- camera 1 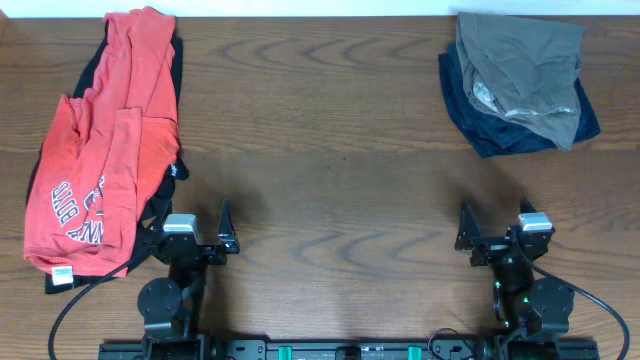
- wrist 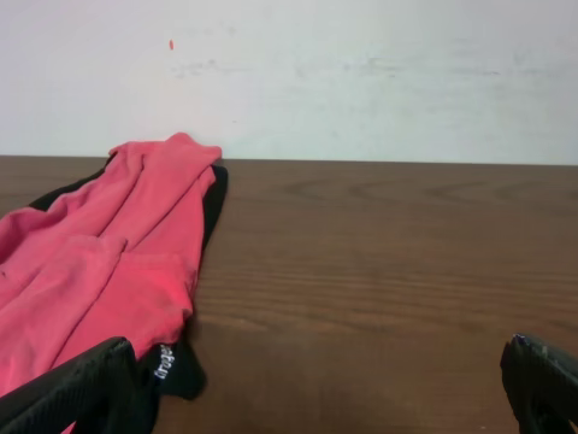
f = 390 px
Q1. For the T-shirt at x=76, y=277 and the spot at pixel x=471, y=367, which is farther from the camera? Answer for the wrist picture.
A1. T-shirt at x=76, y=277

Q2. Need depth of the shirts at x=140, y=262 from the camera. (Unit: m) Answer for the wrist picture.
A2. 0.363

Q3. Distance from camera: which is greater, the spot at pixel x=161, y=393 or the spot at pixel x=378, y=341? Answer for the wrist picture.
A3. spot at pixel x=378, y=341

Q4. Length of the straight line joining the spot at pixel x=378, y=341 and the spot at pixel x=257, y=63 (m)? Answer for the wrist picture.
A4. 0.415

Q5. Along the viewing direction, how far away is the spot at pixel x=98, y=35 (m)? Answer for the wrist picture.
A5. 0.549

